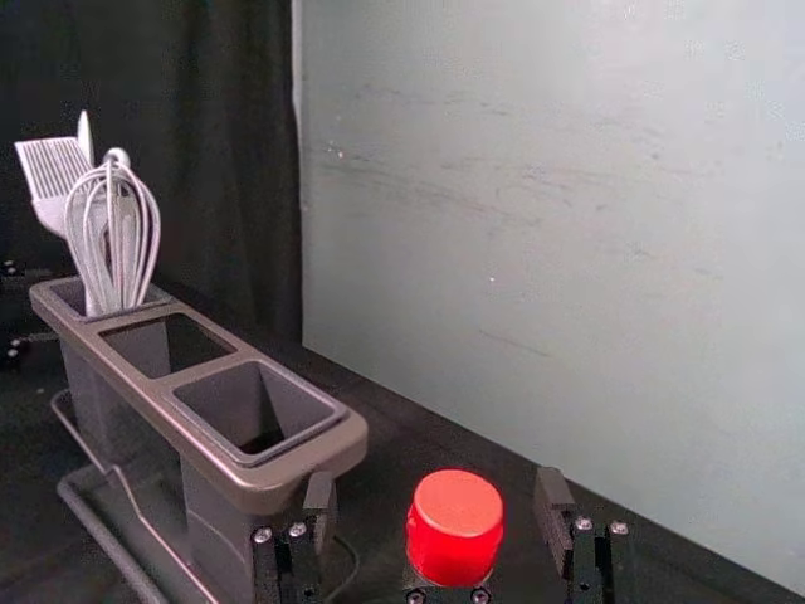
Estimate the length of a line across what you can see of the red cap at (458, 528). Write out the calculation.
Real size ≈ 3.0 cm
Edge pixels: (406, 528), (503, 528)
Apparent size = 503 − 406 = 97 px
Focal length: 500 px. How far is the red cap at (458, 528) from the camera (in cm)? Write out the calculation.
Distance from the camera = focal length × real size / apparent size = 500 × 3.0 / 97 = 15.5 cm
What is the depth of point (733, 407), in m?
0.602
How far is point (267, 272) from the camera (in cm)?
95.9
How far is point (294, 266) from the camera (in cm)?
96.2
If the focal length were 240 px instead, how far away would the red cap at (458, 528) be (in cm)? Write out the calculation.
Distance from the camera = focal length × real size / apparent size = 240 × 3.0 / 97 = 7.4 cm
